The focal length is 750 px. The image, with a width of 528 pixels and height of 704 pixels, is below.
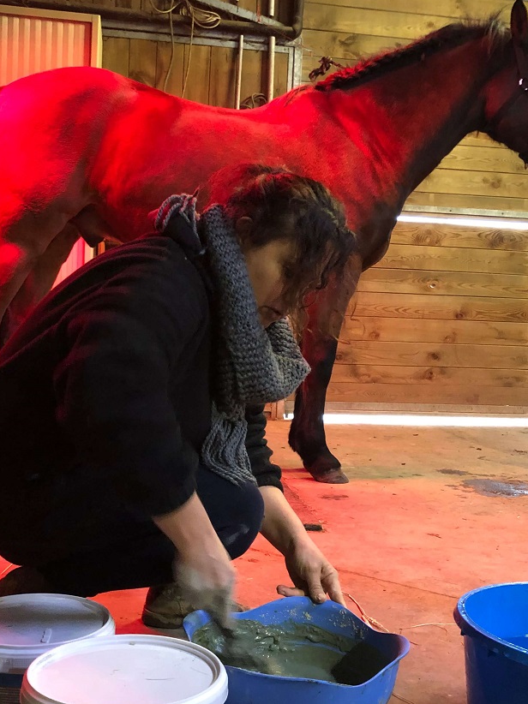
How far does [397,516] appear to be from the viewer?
2484 millimetres

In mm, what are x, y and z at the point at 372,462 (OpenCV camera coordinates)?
(510, 519, 3523)

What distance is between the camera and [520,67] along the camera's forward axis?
10.1 ft

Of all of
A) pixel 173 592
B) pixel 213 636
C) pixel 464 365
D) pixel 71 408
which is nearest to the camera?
pixel 71 408

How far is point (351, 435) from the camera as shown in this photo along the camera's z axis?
4.36m

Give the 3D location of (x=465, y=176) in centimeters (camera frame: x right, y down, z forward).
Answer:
(137, -119, 520)

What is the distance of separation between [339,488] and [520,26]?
6.38 feet

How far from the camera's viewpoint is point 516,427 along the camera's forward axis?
496cm

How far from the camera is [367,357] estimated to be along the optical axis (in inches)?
200

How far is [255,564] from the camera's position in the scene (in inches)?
75.8

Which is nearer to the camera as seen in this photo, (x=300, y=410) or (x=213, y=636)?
(x=213, y=636)

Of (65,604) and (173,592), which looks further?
(173,592)

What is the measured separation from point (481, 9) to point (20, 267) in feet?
12.9

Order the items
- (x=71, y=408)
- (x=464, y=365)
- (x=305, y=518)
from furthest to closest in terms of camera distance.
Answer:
(x=464, y=365) > (x=305, y=518) > (x=71, y=408)

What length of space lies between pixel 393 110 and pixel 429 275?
2.22 metres

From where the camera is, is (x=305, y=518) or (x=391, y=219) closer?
(x=305, y=518)

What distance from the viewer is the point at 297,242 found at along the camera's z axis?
104 cm

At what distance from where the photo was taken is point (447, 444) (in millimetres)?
4175

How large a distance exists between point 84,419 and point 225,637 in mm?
474

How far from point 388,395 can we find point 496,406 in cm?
78

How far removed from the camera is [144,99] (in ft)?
9.84

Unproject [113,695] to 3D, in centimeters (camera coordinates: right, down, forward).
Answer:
(-16, 38, 81)

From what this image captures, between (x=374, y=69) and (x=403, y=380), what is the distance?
2.52 m
